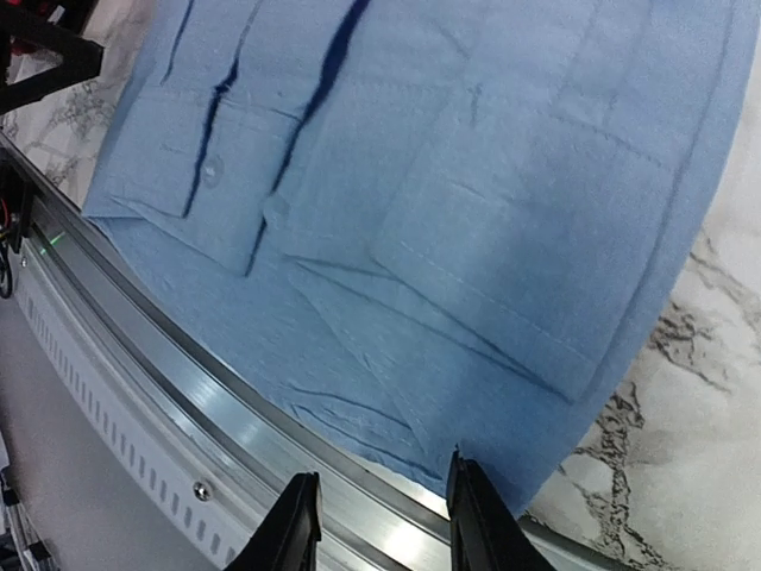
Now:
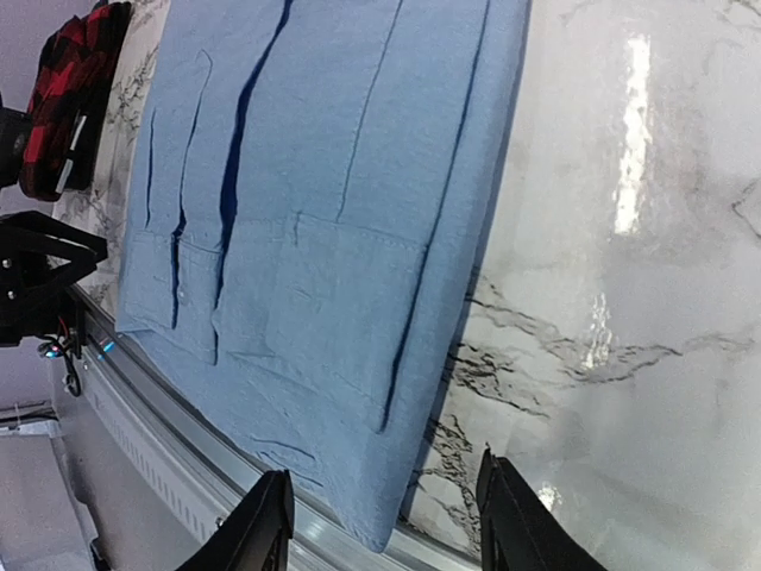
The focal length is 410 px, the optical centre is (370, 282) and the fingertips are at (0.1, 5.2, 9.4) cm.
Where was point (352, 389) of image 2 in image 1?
[542, 334]
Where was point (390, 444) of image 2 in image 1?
[580, 417]
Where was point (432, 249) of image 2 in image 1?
[683, 179]
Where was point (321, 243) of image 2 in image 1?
[520, 129]
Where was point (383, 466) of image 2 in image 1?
[561, 448]
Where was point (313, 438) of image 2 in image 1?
[410, 398]
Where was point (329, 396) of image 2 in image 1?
[482, 341]
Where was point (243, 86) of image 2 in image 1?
out of view
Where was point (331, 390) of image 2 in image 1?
[492, 333]
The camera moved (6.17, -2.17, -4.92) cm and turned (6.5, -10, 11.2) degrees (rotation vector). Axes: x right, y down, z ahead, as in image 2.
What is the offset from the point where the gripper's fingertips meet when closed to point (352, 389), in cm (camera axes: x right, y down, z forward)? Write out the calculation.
Same point in image 1: (542, 334)
Lens distortion: small
Corrected for the turn = (542, 334) rotated by (-6.5, 10, -11.2) degrees = (650, 343)
Parallax in x = 650 - 352 = 298 px
Pixels from centre = 650 - 370 = 280 px
Depth = (focal length * move right - pixels from centre * move ahead) / parallax = (410 * 6.17 - 280 * (-4.92)) / 298 = (2529.7 - (-1377.6)) / 298 = 3907.3 / 298 = 13.1 cm
Right of the camera = (x - centre x) * depth / focal length = (352 - 370) * 13.1 / 410 = -0.6 cm
Down from the camera = (y - centre y) * depth / focal length = (389 - 282) * 13.1 / 410 = 3.4 cm
From the fingertips = (right, down, depth) - fingertips = (-0.6, 3.4, 13.1) - (0.1, 5.2, 9.4) = (-0.7, -1.8, 3.7) cm
Would the fingertips close on that exact spot? no
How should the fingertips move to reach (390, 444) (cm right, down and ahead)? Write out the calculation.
Same point in image 1: (580, 417)
Lens distortion: noticeable, but triangulation still works here
Corrected for the turn = (580, 417) rotated by (-6.5, 10, -11.2) degrees = (725, 432)
Parallax in x = 725 - 390 = 335 px
Pixels from centre = 725 - 370 = 355 px
Depth = (focal length * move right - pixels from centre * move ahead) / parallax = (410 * 6.17 - 355 * (-4.92)) / 335 = (2529.7 - (-1746.6)) / 335 = 4276.3 / 335 = 12.8 cm
Right of the camera: about 0.7 cm
Down from the camera: about 5.3 cm
From the fingertips = (right, down, depth) - fingertips = (0.7, 5.3, 12.8) - (0.1, 5.2, 9.4) = (0.6, 0.1, 3.4) cm
Would the fingertips close on that exact spot? no
